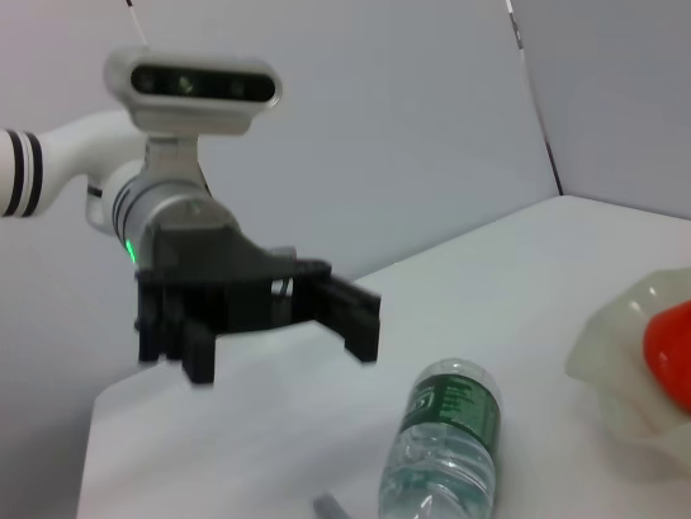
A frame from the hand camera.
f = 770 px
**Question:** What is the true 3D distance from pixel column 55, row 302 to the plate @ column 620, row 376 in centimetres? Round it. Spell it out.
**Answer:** Sixty centimetres

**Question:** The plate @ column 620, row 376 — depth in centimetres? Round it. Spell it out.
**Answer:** Forty-five centimetres

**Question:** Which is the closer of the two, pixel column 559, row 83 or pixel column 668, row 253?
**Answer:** Pixel column 668, row 253

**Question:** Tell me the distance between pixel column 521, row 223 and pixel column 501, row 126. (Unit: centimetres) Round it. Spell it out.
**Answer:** Twelve centimetres

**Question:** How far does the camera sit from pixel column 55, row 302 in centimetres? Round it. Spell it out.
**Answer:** Eighty-three centimetres

